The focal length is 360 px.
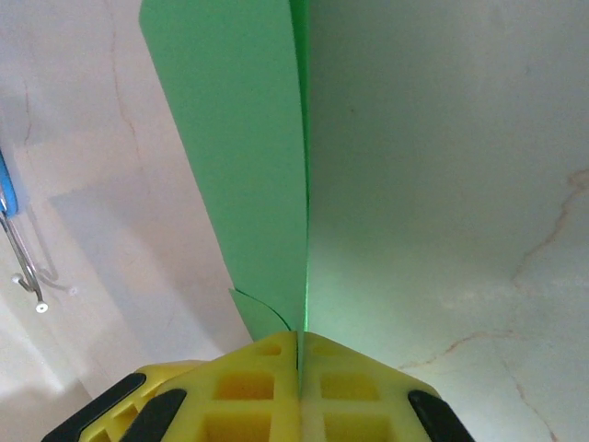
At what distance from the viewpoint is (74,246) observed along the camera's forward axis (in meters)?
0.294

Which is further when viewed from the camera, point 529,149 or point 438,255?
point 438,255

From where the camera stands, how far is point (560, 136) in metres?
0.071

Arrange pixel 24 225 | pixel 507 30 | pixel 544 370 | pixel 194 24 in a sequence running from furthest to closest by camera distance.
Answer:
pixel 24 225, pixel 194 24, pixel 544 370, pixel 507 30

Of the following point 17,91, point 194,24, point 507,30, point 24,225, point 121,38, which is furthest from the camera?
point 24,225

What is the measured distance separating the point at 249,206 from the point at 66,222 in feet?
0.708

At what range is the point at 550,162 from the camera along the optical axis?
0.242 feet

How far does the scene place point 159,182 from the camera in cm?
17.0

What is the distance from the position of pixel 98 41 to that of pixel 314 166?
0.375ft

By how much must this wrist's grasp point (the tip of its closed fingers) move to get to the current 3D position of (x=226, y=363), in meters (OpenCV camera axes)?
(-0.015, -0.005, -0.020)

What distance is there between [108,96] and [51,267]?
28.2cm

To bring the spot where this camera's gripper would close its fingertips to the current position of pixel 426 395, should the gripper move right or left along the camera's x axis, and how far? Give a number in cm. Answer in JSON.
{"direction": "right", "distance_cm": 2.2}

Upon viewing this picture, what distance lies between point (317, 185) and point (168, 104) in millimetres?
71

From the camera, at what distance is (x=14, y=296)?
1.957 feet

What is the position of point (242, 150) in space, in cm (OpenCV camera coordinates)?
(-1.7, -2.4, 12.5)

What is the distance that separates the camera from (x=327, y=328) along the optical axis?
0.140 m

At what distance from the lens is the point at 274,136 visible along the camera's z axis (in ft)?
0.370

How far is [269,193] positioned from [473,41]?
7.4 cm

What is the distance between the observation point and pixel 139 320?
274mm

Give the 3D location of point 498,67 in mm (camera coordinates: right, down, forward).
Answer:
(41, -31, 72)

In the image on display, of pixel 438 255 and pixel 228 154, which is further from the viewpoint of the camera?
pixel 228 154

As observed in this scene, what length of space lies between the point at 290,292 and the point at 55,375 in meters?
0.657

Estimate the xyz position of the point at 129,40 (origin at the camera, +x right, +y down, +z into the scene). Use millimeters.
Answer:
(-64, -70, 139)

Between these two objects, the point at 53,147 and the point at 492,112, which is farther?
the point at 53,147

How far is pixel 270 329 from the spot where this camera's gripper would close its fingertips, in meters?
0.073

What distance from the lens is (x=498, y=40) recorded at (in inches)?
2.77

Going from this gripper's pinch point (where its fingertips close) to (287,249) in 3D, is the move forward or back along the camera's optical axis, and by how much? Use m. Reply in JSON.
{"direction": "forward", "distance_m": 0.037}
